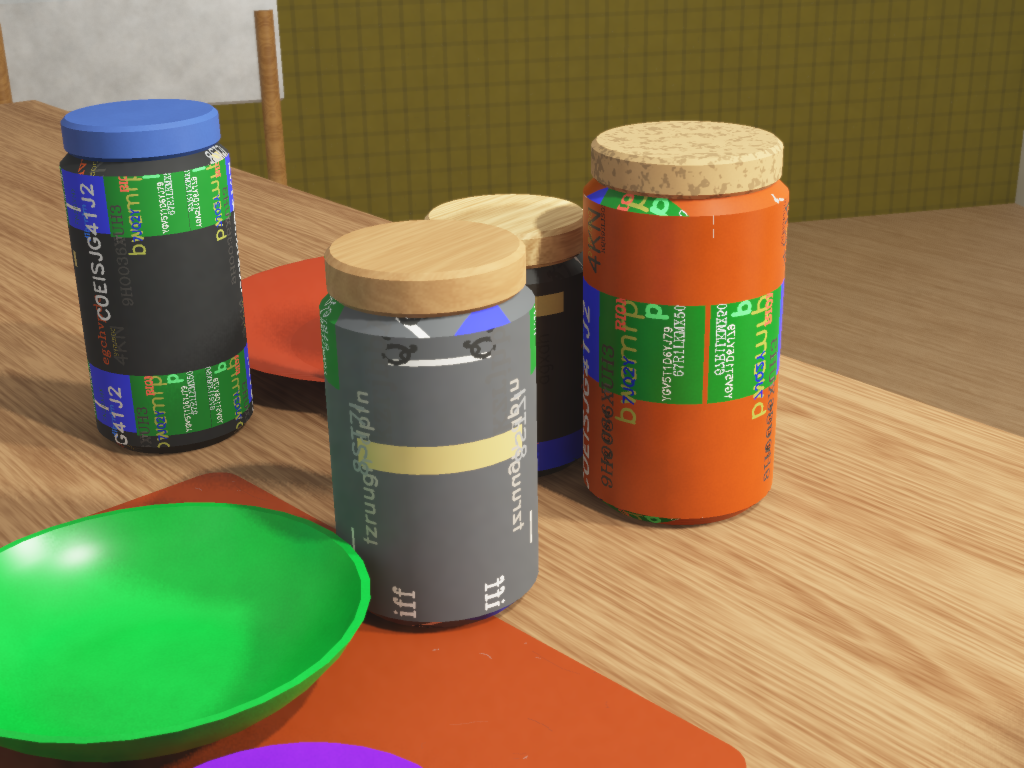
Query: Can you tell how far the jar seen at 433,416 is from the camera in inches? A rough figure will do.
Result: 18 inches
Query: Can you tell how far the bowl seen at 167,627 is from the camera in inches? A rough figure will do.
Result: 19 inches
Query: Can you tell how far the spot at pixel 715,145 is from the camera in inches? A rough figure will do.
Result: 20 inches
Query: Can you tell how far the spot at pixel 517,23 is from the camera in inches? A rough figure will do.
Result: 139 inches
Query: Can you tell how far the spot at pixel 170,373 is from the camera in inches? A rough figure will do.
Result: 24 inches
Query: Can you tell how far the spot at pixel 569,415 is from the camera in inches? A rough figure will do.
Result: 23 inches
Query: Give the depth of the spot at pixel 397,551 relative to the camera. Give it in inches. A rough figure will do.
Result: 18 inches
